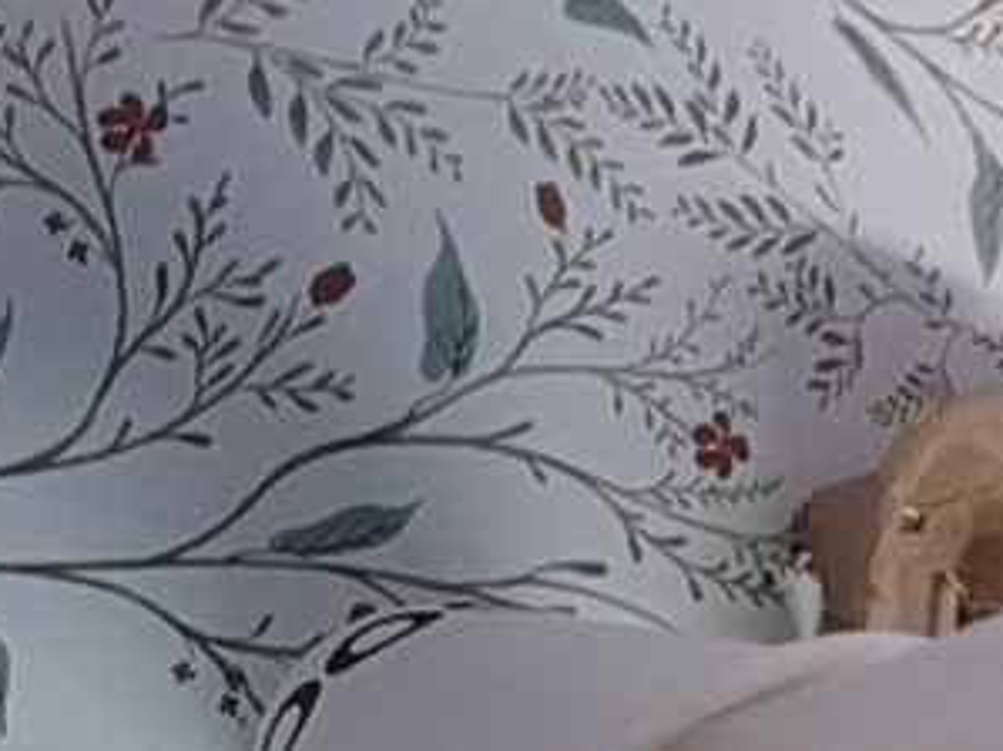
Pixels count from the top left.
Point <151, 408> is 0 inches above the table.
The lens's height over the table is 8 inches.
